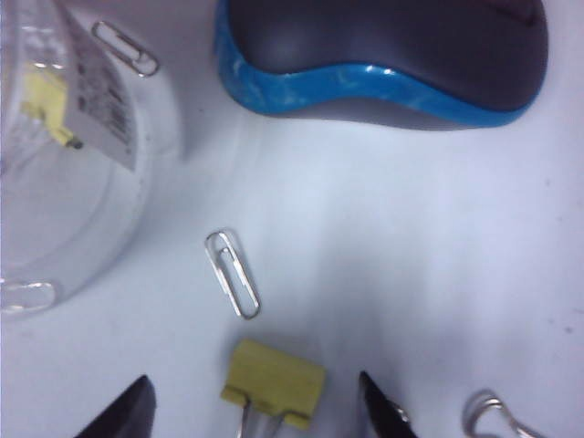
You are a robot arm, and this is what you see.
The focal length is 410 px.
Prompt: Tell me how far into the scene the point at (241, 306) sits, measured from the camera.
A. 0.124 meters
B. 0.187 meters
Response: A.

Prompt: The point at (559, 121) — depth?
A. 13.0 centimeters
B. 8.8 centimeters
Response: A.

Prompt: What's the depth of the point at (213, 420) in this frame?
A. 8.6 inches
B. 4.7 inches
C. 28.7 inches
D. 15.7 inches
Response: B.

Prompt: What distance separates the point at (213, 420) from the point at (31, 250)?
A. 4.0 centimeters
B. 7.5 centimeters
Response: B.

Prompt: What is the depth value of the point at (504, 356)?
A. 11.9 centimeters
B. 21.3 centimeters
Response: A.

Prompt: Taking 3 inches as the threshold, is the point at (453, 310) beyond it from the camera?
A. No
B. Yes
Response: B.

